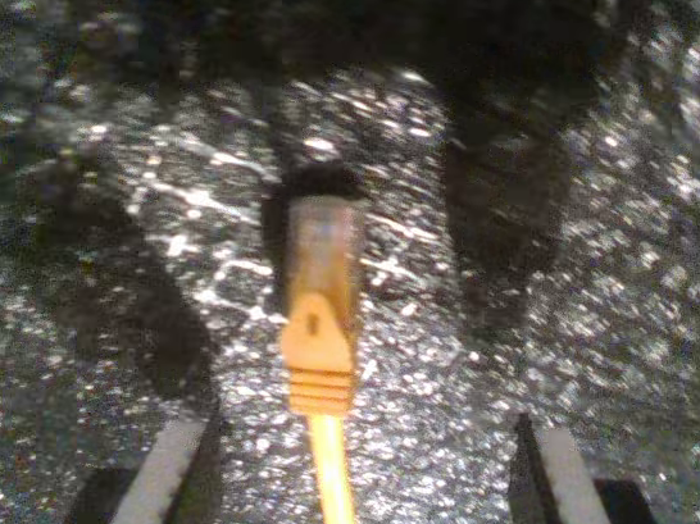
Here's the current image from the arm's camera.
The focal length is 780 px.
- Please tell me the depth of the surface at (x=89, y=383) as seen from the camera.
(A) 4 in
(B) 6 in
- (B) 6 in
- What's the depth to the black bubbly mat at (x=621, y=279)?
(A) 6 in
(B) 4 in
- (A) 6 in
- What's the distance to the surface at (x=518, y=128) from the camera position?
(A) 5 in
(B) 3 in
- (A) 5 in
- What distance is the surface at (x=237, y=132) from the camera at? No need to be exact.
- 5 in.
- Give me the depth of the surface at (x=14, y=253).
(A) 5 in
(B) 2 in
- (A) 5 in
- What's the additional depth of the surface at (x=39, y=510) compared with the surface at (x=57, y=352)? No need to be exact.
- 1 in.
